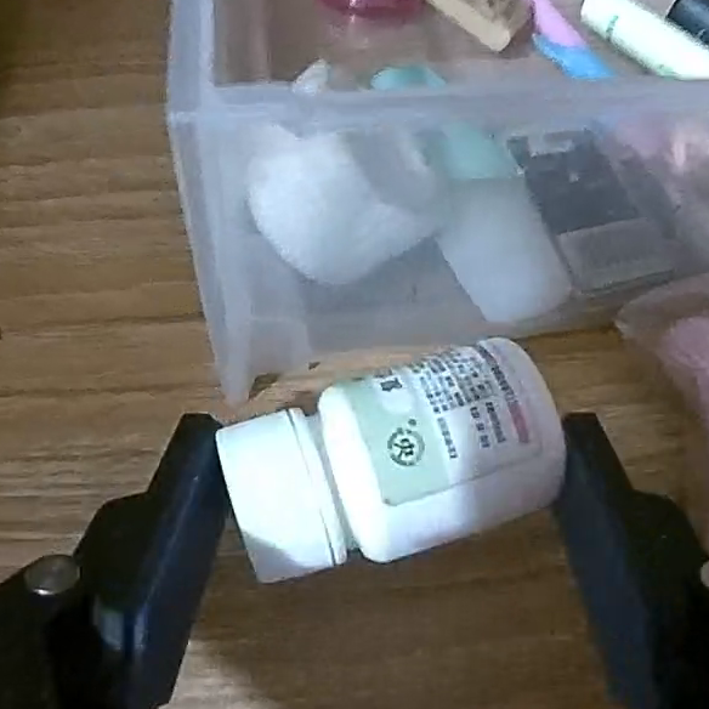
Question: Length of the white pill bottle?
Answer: 4.9 cm

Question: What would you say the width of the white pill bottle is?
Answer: 2.7 cm

